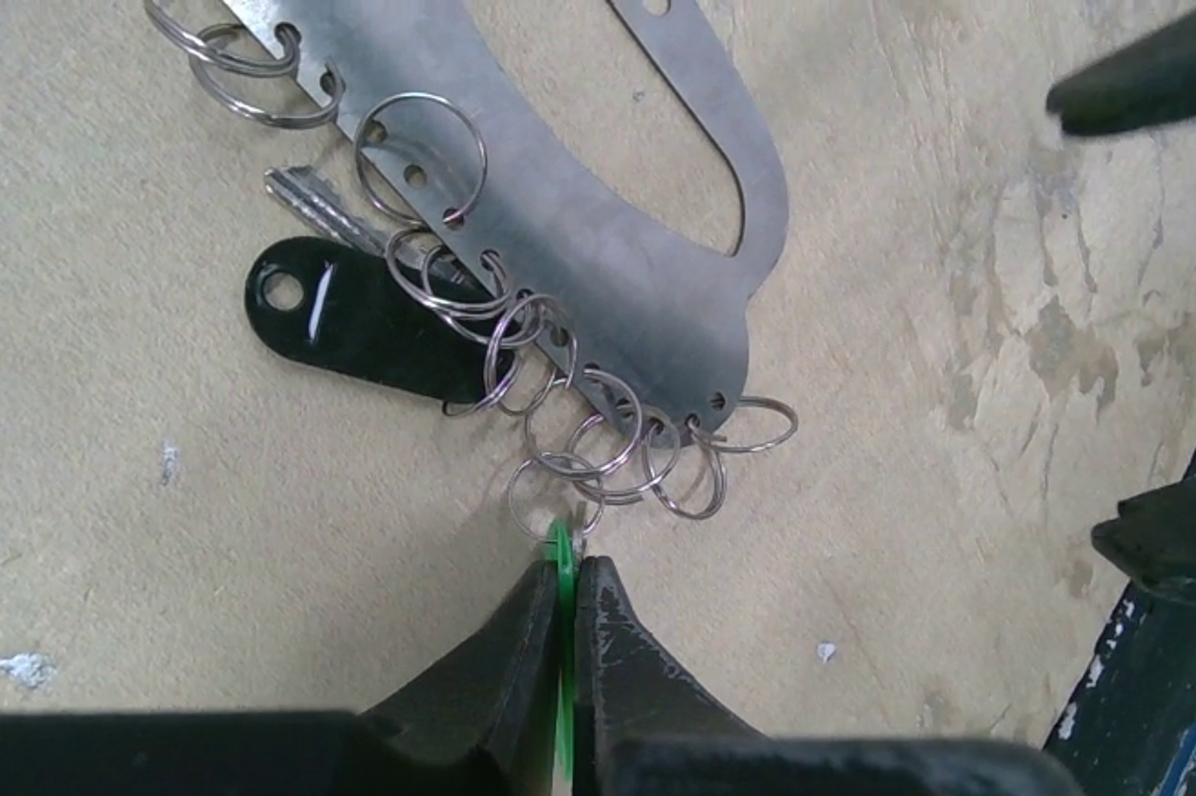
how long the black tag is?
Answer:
I'd say 4.2cm.
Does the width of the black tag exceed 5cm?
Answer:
no
